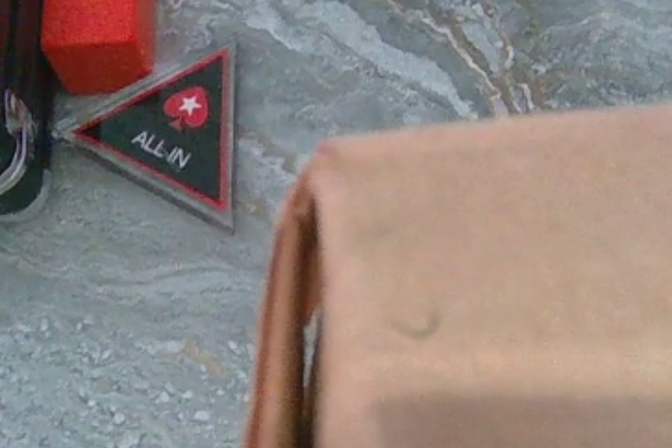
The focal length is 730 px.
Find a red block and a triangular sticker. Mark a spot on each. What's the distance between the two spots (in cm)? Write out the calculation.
Red block: at (97, 4), depth ≈ 22.5 cm
Triangular sticker: at (163, 132), depth ≈ 23.6 cm
Offset across the image ≈ 4.3 cm
Depth offset = 23.6 - 22.5 = 1.1 cm
Distance = √(offset across the image² + depth offset²) = √(4.3² + 1.1²) = 4.4 cm
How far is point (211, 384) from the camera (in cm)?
21.8
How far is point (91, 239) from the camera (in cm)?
23.4
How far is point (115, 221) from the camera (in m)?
0.235
